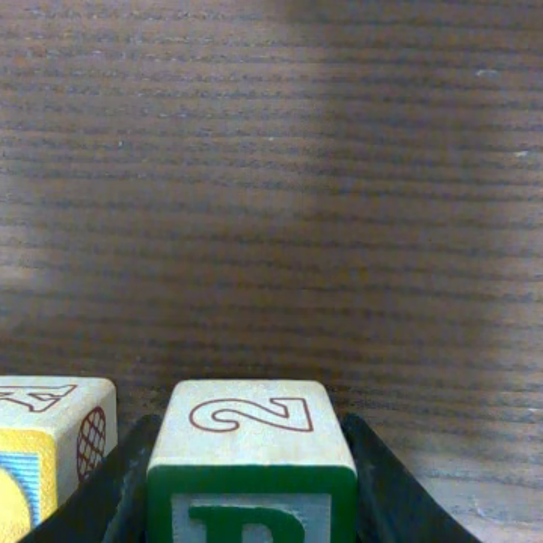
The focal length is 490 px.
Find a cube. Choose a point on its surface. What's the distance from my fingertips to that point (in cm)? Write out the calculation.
Where the fingertips would meet: at (237, 445), depth ~ 9.5 cm
Cube: at (249, 468), depth ~ 6.8 cm
Forward = object depth - fingertip depth = 6.8 - 9.5 = -2.7 cm
Right of the fingertips ~ 0.2 cm
Down from the fingertips ~ -0.6 cm
Distance = sqrt(forward**2 + right**2 + down**2) = sqrt((-2.7)**2 + 0.2**2 + (-0.6)**2) = 2.8 cm
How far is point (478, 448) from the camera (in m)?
0.10
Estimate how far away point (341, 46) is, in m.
0.10
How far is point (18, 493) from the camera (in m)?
0.08
